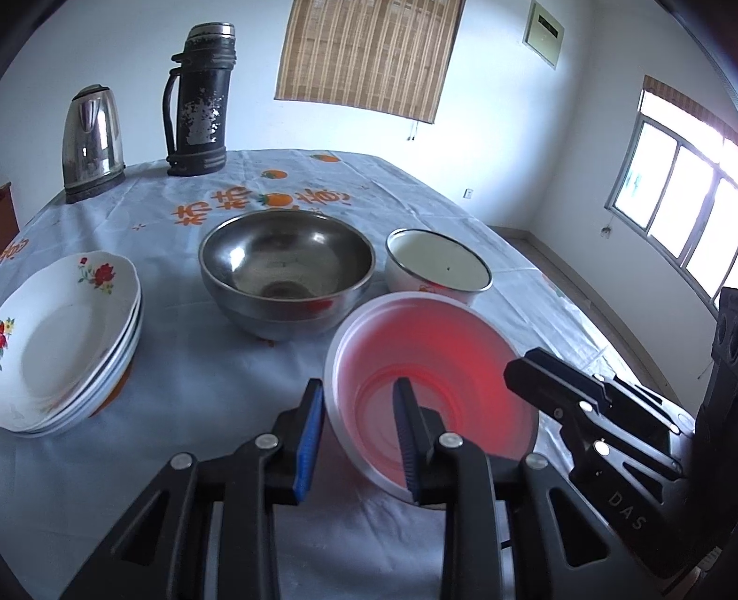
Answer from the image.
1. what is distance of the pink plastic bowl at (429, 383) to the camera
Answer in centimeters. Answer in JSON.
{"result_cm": 17.5}
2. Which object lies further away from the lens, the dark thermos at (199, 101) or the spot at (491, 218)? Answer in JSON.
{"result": "spot at (491, 218)"}
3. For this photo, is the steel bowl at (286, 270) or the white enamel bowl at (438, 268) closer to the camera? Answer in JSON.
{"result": "steel bowl"}
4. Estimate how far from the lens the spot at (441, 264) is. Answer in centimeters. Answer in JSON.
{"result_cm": 31.0}
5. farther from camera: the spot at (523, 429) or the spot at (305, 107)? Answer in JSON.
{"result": "spot at (305, 107)"}
